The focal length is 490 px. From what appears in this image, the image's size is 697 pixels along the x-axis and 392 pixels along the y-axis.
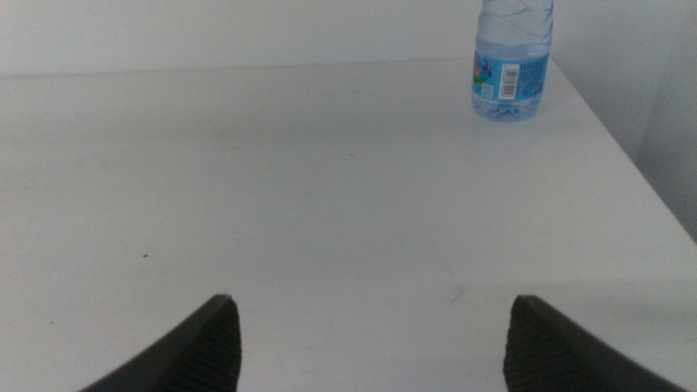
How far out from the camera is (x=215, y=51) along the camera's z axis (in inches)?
24.41

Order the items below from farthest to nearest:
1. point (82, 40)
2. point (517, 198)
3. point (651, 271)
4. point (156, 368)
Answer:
point (82, 40) → point (517, 198) → point (651, 271) → point (156, 368)

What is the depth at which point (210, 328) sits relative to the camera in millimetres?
97

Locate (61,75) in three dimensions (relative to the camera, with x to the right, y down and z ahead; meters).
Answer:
(-0.368, -0.154, 0.636)

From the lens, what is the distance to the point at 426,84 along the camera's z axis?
1.830ft

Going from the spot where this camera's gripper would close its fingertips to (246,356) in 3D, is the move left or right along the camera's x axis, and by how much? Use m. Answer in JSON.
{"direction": "left", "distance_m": 0.063}

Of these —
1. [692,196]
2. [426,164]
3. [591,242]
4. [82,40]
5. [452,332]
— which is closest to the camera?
[452,332]

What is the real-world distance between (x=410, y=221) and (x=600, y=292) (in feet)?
0.427

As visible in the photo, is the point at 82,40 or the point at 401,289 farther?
the point at 82,40

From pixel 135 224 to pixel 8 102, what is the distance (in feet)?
1.081

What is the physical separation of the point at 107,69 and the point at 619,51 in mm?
639

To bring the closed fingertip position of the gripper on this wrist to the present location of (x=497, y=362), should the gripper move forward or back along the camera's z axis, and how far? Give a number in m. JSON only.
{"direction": "forward", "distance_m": 0.145}

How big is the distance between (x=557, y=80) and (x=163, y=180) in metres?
0.423

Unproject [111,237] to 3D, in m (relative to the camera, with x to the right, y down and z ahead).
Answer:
(-0.176, 0.032, 0.368)

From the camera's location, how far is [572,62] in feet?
2.004

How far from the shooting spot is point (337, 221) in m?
0.367

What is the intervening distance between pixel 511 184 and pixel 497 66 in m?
0.118

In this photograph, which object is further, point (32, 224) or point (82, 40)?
point (82, 40)

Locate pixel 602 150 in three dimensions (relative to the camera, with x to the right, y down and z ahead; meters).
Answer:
(0.218, -0.038, 0.424)

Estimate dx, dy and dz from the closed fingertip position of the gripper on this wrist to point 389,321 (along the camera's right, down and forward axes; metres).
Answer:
(0.018, 0.043, 0.171)

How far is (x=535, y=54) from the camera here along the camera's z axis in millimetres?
436

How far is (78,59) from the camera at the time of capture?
63.0 cm

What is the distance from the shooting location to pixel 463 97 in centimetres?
52.4

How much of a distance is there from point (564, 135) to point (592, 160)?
0.145 ft

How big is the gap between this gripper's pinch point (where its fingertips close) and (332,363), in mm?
163

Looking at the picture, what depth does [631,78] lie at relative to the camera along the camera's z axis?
2.032 ft

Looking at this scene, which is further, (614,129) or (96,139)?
(614,129)
